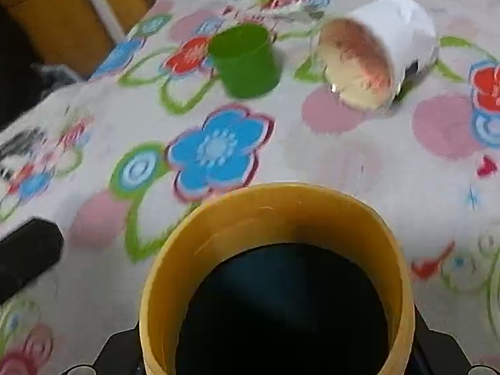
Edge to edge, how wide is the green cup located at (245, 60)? 4.8 centimetres
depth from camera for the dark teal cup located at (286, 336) 13.2 centimetres
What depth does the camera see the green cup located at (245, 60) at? 30.8 centimetres
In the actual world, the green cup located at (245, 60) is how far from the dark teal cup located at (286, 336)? 23.2 centimetres
